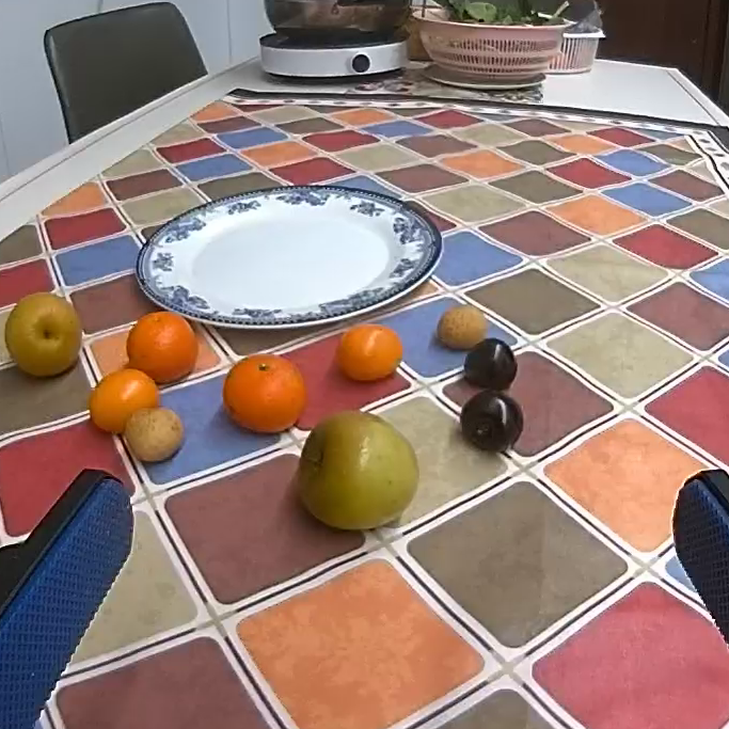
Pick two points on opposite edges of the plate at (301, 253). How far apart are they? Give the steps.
Real size ≈ 21.5 cm
Edges: (140, 256), (439, 256)
Size in the image = 439 - 140 = 299 px
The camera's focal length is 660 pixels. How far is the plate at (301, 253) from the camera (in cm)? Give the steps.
Depth = focal length × real size / size in the image = 660 × 21.5 / 299 = 47.5 cm
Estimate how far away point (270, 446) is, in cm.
30.3
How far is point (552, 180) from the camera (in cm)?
62.0
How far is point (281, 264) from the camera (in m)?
0.462
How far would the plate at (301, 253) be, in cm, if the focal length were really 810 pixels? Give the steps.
Depth = focal length × real size / size in the image = 810 × 21.5 / 299 = 58.2 cm
